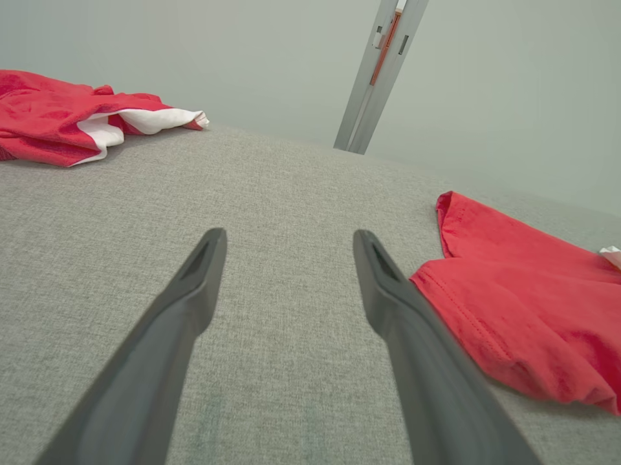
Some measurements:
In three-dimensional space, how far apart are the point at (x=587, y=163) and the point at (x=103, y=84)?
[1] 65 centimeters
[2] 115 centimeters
[2] 115 centimeters
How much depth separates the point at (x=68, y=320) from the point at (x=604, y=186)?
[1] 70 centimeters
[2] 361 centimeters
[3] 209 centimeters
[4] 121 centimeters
[1] 70 centimeters
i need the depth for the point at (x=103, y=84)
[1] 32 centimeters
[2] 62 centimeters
[2] 62 centimeters
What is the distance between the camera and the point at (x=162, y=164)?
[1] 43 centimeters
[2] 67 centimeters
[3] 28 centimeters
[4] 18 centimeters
[3] 28 centimeters
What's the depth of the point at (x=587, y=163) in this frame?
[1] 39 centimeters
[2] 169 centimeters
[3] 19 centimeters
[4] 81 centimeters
[4] 81 centimeters
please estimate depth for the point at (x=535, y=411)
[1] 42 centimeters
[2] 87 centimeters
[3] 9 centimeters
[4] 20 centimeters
[4] 20 centimeters
